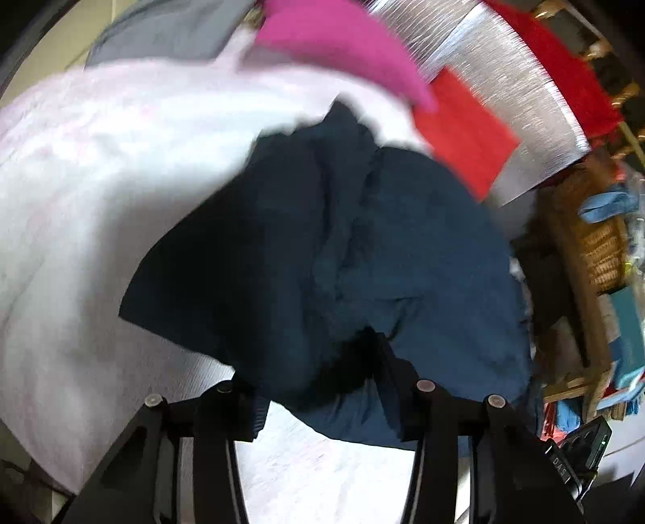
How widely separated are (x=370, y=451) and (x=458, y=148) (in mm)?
800

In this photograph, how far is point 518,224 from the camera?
35.28 inches

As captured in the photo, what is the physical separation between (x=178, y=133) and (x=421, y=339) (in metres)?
0.284

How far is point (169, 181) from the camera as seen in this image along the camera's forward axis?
6.37 inches

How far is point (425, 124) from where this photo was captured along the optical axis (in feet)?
1.907

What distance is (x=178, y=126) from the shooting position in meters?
0.185

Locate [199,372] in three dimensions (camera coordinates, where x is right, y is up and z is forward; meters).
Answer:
(-0.073, -0.058, 0.128)

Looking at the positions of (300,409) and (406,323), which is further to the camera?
(406,323)

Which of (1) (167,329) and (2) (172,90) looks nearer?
(1) (167,329)

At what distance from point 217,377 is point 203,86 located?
342mm

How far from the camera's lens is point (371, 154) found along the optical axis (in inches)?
8.59

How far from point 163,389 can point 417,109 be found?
32.26 inches

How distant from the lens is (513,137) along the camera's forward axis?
0.618 metres

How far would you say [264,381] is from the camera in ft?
0.300

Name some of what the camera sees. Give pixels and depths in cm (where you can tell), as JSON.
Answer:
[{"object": "pink garment", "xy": [343, 48]}, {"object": "white cloth", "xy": [101, 181]}, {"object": "shiny silver sheet", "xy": [504, 101]}, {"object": "navy garment", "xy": [363, 242], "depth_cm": 16.7}, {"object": "wicker basket", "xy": [605, 254]}]

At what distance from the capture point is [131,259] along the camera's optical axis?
12.8cm

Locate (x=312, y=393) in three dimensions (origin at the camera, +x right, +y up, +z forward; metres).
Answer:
(-0.005, -0.057, 0.112)

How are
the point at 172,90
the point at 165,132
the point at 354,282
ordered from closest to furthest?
the point at 354,282
the point at 165,132
the point at 172,90
